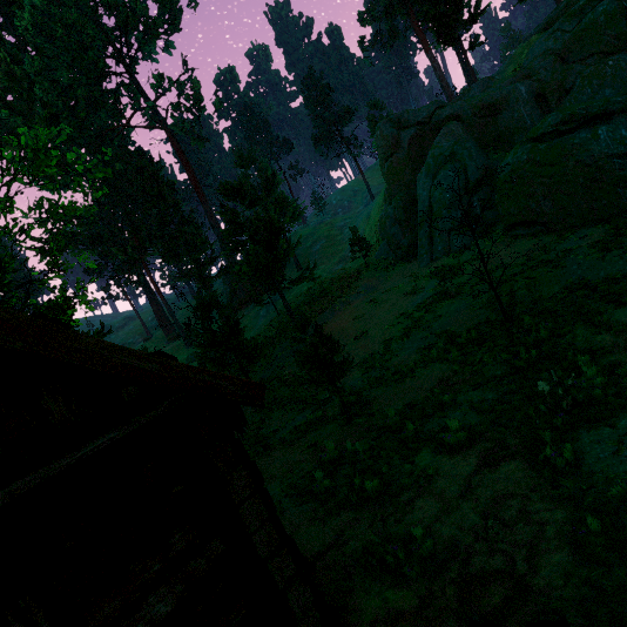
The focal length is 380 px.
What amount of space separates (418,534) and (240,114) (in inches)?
3040

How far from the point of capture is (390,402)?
1159cm

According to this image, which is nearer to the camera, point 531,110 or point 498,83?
point 531,110

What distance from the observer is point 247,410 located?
62.7 ft

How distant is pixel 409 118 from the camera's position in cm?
3292

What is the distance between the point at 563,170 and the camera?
17596 millimetres

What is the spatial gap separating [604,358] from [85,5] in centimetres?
5757

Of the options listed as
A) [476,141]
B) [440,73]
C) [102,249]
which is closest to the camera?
[476,141]

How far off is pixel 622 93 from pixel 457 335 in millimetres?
17653

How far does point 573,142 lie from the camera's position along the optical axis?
17.0 m

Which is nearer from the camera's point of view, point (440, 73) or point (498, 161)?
point (498, 161)

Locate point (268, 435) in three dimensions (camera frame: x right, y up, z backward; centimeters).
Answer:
(-168, -453, -1362)

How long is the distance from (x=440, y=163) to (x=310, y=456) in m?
24.3

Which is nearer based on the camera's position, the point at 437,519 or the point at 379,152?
the point at 437,519

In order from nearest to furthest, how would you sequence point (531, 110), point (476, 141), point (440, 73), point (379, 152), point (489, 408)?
point (489, 408)
point (531, 110)
point (476, 141)
point (379, 152)
point (440, 73)

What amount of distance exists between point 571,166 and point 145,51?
54699mm

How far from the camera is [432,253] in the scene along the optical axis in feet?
84.3

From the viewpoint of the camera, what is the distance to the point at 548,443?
596 centimetres

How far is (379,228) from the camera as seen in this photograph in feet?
112

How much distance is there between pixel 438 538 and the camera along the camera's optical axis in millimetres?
5433

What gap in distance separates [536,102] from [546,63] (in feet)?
9.91

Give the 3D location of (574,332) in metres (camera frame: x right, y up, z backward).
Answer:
(6.82, -0.54, -9.88)

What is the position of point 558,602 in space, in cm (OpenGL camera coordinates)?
(260, -308, -382)
